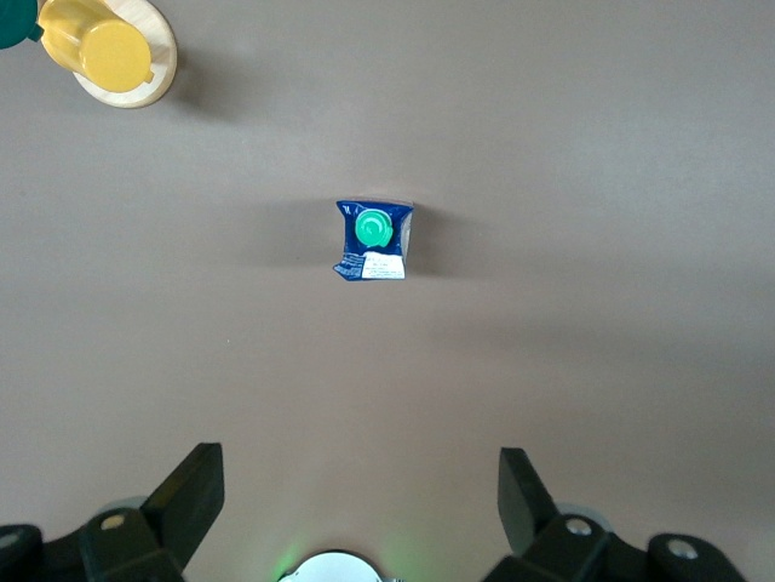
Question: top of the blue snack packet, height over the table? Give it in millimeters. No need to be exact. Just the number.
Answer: 203

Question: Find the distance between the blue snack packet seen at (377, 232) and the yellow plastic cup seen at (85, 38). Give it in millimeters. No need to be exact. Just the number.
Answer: 321

